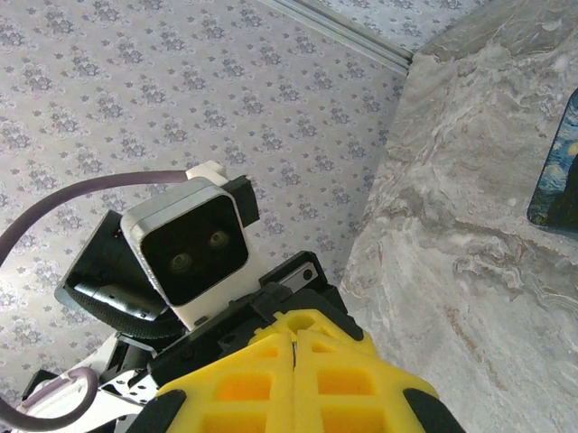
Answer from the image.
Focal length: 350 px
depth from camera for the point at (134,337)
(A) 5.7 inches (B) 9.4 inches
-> B
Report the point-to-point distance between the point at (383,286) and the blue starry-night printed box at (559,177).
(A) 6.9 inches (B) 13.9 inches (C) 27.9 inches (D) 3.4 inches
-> B
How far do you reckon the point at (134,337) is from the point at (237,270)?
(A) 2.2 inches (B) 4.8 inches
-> B
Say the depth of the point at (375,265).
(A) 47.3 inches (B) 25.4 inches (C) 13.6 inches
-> B
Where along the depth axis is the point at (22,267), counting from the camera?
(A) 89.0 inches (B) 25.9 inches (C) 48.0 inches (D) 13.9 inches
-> B
